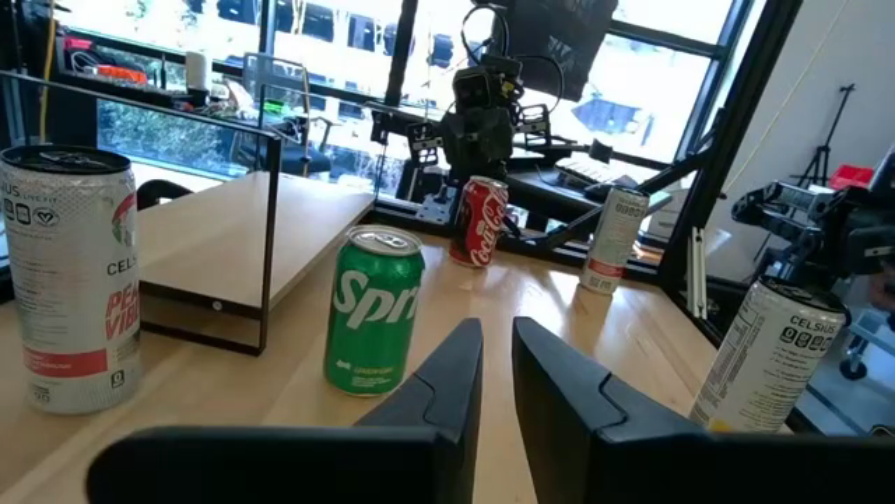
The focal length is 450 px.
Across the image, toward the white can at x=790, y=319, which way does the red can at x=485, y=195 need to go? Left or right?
Right.
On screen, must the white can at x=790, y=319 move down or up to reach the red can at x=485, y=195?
Up.
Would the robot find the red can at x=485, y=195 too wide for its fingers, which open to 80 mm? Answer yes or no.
No.
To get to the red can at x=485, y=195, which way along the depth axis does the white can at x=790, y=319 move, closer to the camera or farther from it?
Farther.
